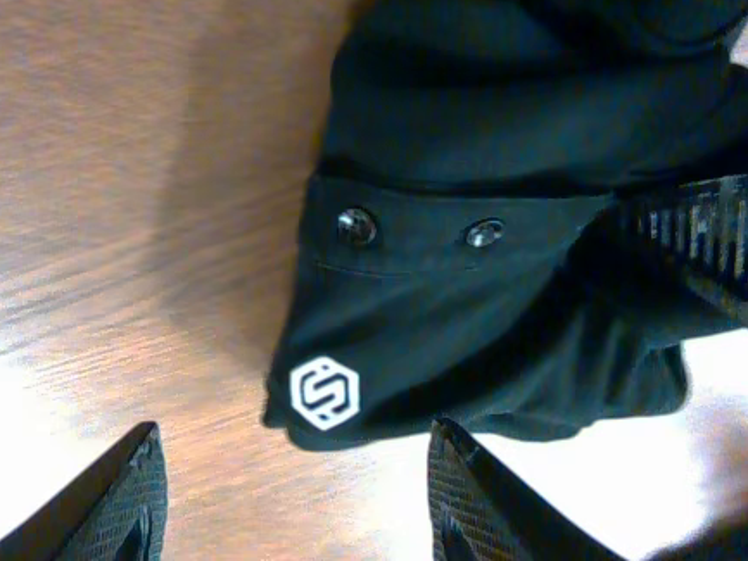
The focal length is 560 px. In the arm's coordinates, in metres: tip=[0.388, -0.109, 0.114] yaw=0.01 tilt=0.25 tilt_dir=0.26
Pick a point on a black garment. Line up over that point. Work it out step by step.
Black garment: pixel (543, 88)
Going straight down, the gripper lands at: (215, 214)
Offset right in the picture ≈ 0.105 m
Offset up in the picture ≈ 0.048 m
Picture right, in the arm's axes = (cos(yaw), sin(yaw)) = (cos(0.01), sin(0.01)) = (1.000, 0.010)
Picture up, in the arm's axes = (-sin(yaw), cos(yaw)) = (-0.010, 1.000)
Move = offset right * picture right + offset up * picture up = 0.105 * (1.000, 0.010) + 0.048 * (-0.010, 1.000) = (0.105, 0.049) m
New position = tip + move = (0.388, -0.109) + (0.105, 0.049) = (0.493, -0.060) m
Distance to move = sqrt(0.105^2 + 0.049^2) = 0.116 m
Lined up before the move (within 0.02 m)? 0.116 >= 0.02, so no
